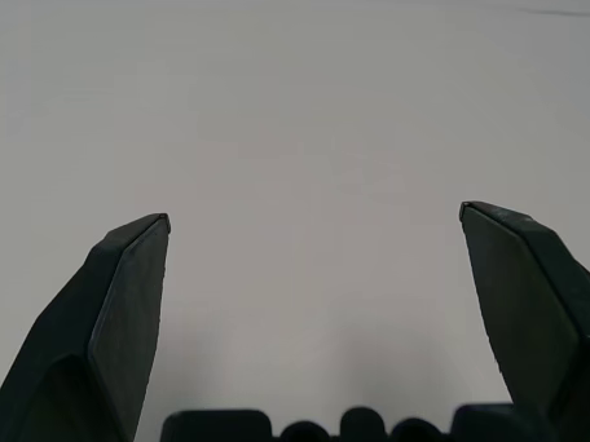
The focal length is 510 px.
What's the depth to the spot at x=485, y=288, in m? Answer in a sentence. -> I'd say 0.111 meters.
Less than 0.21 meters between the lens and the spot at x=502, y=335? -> yes
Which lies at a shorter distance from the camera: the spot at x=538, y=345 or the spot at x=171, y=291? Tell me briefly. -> The spot at x=538, y=345, it seems.
